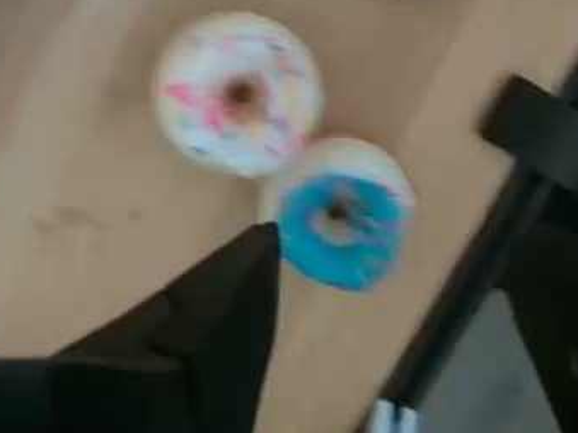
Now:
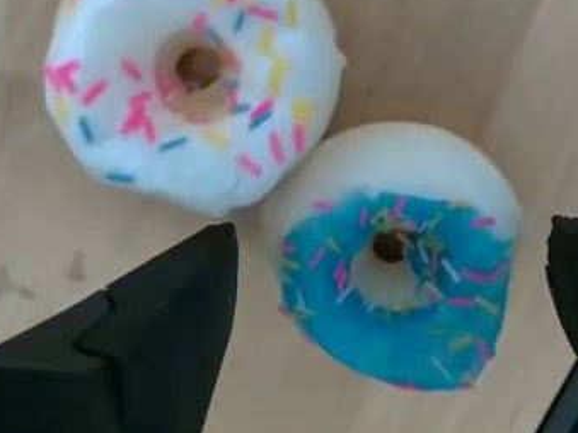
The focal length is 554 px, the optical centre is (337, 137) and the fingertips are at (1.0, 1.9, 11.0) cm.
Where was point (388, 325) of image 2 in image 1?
[333, 252]
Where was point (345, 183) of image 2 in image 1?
[320, 168]
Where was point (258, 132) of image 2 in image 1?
[279, 134]
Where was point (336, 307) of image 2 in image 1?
[304, 239]
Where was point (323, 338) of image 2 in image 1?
[294, 257]
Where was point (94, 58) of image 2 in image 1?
[197, 84]
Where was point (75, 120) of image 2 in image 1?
[178, 116]
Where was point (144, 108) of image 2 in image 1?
[216, 113]
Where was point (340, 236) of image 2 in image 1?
[315, 198]
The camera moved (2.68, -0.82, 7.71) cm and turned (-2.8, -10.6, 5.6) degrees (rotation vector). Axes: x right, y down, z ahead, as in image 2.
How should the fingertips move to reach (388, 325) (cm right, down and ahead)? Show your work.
Same point in image 1: (333, 252)
Lens distortion: small
Corrected for the turn = (333, 252) rotated by (2.8, 10.6, -5.6) degrees = (446, 221)
Parallax in y = 221 - 325 = -104 px
Pixels from centre = 221 - 137 = 84 px
Depth = (focal length * move down - pixels from centre * move ahead) / parallax = (554 * (-0.82) - 84 * 7.71) / (-104) = (-454.28 - 647.64) / (-104) = -1101.92 / (-104) = 10.6 cm
Right of the camera = (x - centre x) * depth / focal length = (388 - 337) * 10.6 / 554 = 1.0 cm
Down from the camera = (y - centre y) * depth / focal length = (325 - 137) * 10.6 / 554 = 3.6 cm
Offset = (right, down, depth) - fingertips = (1.0, 3.6, 10.6) - (1.0, 1.9, 11.0) = (0.0, 1.7, -0.4) cm
If I closed now, would that point be between the fingertips? maybe
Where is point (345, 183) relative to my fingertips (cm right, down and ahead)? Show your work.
Same point in image 1: (320, 168)
Lens distortion: small
Corrected for the turn = (320, 168) rotated by (2.8, 10.6, -5.6) degrees = (425, 138)
Parallax in x = 425 - 345 = 80 px
Pixels from centre = 425 - 337 = 88 px
Depth = (focal length * move right - pixels from centre * move ahead) / parallax = (554 * 2.68 - 88 * 7.71) / 80 = (1484.72 - 678.48) / 80 = 806.24 / 80 = 10.1 cm
Right of the camera = (x - centre x) * depth / focal length = (345 - 337) * 10.1 / 554 = 0.1 cm
Down from the camera = (y - centre y) * depth / focal length = (183 - 137) * 10.1 / 554 = 0.8 cm
Offset = (right, down, depth) - fingertips = (0.1, 0.8, 10.1) - (1.0, 1.9, 11.0) = (-0.9, -1.1, -0.9) cm
If I closed now, would that point be between the fingertips? maybe
